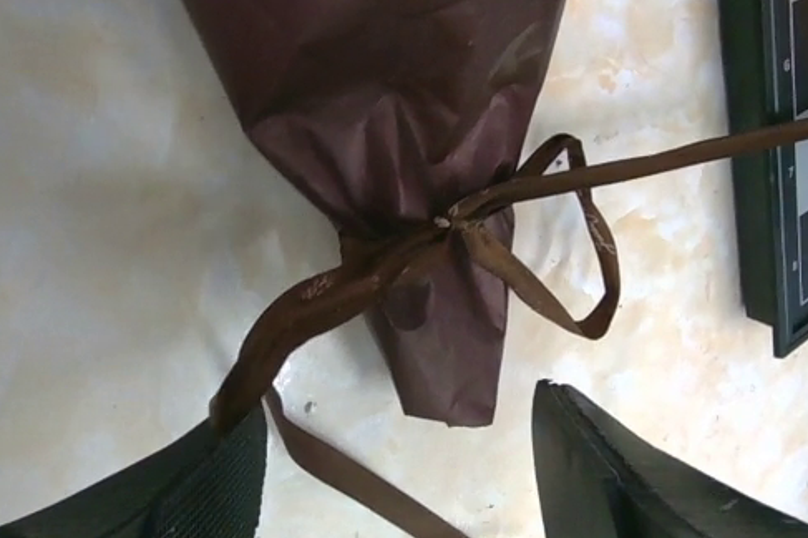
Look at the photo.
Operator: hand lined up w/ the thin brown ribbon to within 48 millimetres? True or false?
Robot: true
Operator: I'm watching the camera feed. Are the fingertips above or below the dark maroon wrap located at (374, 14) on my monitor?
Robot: below
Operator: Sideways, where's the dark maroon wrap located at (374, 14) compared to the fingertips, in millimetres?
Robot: left by 6 millimetres
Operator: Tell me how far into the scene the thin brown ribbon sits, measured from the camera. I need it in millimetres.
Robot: 144 millimetres
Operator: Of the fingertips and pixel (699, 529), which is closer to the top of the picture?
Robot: the fingertips
